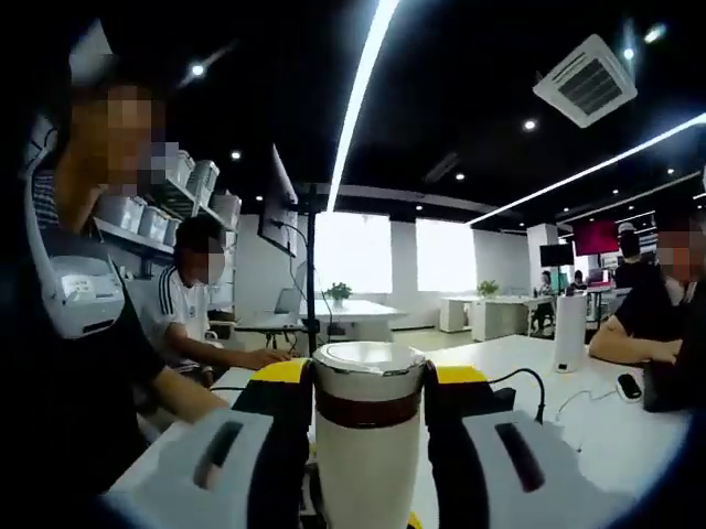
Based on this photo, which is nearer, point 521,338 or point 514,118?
point 521,338

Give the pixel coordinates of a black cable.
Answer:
[531,371]

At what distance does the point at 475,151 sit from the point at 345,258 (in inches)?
129.03

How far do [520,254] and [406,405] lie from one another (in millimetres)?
7177

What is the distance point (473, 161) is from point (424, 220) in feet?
8.105

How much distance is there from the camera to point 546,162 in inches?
106.77

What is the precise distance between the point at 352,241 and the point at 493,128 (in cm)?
358.0

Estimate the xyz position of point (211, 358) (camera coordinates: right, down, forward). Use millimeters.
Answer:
(-496, 327, 571)

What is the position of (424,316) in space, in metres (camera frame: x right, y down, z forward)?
(1.301, 1.349, 4.999)

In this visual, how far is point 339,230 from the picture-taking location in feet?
16.476

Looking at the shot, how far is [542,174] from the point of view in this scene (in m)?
3.100

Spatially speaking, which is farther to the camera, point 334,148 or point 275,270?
point 275,270

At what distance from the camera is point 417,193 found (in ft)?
14.174

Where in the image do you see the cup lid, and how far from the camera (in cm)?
(368, 369), 9.1 cm

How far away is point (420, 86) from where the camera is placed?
1910 millimetres

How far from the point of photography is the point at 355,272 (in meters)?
4.903

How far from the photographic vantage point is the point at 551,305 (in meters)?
3.034

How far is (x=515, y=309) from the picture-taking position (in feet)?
10.995

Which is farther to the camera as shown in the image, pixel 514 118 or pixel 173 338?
pixel 514 118
